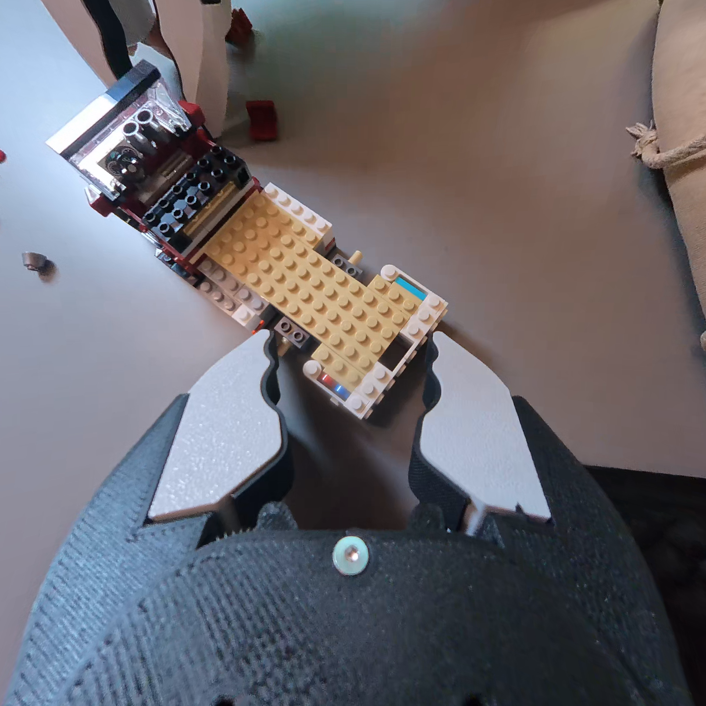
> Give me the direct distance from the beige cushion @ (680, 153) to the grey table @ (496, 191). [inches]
3.1 in
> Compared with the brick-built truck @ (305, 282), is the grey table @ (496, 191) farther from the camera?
Yep
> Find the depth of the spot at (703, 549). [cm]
10.8 cm
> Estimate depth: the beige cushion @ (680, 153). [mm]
139 mm
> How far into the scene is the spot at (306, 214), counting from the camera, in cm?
14.1 cm
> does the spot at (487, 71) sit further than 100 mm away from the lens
Yep
